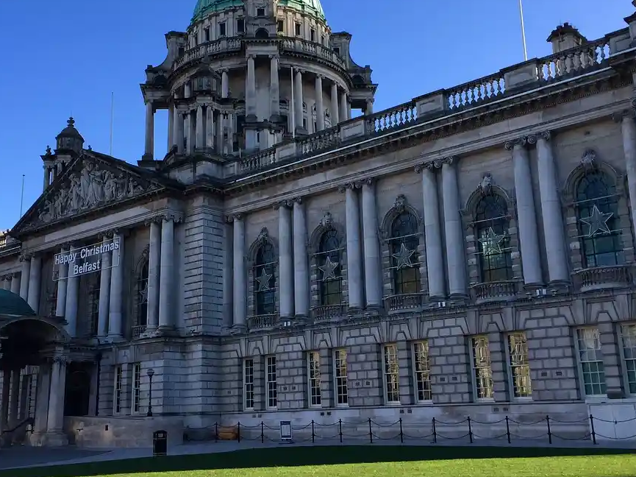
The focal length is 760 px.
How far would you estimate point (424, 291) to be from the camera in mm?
36322

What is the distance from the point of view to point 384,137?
37.8 m

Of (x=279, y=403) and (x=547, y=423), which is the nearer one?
(x=547, y=423)

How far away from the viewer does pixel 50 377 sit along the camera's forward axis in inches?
1727

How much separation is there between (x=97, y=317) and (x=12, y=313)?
8999mm

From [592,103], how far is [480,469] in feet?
63.7

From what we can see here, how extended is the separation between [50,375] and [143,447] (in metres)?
10.4

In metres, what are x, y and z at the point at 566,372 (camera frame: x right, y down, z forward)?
(9.81, 5.28, 30.87)

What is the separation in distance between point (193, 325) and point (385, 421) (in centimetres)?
1322

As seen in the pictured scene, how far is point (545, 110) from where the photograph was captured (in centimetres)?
3318

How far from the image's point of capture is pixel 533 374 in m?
31.8

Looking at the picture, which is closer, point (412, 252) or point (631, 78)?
point (631, 78)

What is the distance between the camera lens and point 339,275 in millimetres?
40540

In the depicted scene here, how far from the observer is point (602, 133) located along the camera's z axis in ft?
105

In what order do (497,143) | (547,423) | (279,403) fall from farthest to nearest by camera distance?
(279,403)
(497,143)
(547,423)

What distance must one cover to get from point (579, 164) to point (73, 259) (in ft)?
111

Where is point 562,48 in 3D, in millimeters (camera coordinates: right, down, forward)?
(11633, -9021, 36379)

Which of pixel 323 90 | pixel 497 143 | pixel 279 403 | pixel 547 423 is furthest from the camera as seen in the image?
pixel 323 90

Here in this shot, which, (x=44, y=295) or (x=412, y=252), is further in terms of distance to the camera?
(x=44, y=295)

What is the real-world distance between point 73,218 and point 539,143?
104 ft

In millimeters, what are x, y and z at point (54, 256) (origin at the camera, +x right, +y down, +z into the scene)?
(-18827, 1286, 53813)

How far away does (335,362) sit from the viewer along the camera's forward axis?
39.3m

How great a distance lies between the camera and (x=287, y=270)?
1659 inches
